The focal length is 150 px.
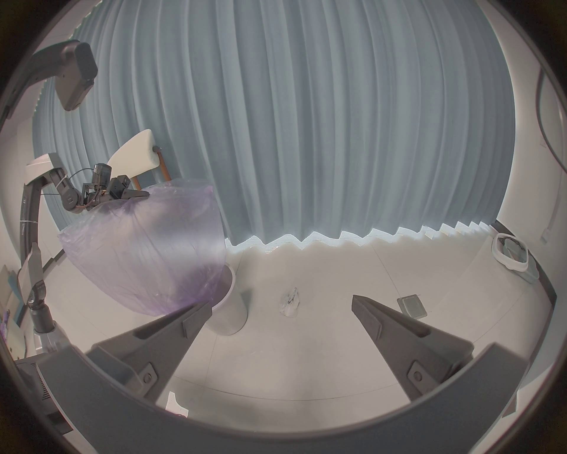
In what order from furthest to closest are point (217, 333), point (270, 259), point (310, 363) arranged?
point (270, 259) > point (217, 333) > point (310, 363)

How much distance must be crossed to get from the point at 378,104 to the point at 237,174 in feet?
2.556

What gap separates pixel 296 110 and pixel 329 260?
742mm

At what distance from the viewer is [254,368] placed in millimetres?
399

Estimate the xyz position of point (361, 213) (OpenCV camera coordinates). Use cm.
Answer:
(46.8, -8.7, 85.3)

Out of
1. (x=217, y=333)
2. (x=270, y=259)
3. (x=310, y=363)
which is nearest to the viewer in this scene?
(x=310, y=363)

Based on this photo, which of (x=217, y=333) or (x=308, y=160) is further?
(x=308, y=160)

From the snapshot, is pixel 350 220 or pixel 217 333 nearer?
pixel 217 333

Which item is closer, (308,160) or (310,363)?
(310,363)

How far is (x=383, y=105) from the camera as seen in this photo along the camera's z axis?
50.3 centimetres

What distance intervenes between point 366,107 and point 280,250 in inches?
33.75

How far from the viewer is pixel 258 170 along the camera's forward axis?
752mm

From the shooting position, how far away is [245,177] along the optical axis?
2.517 feet

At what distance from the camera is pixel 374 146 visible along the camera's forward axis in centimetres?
62.5

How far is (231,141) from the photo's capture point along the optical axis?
2.223 ft

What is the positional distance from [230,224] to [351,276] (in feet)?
2.405

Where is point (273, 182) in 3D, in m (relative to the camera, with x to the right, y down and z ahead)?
(-0.046, -0.241, 0.786)

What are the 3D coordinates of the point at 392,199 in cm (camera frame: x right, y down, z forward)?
(65.0, -16.7, 78.2)

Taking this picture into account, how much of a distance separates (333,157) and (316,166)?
0.318 ft

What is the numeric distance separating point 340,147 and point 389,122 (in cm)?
28.2

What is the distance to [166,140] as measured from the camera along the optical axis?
1.976 feet

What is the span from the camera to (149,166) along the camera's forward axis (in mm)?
580

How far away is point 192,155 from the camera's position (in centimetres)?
68.4
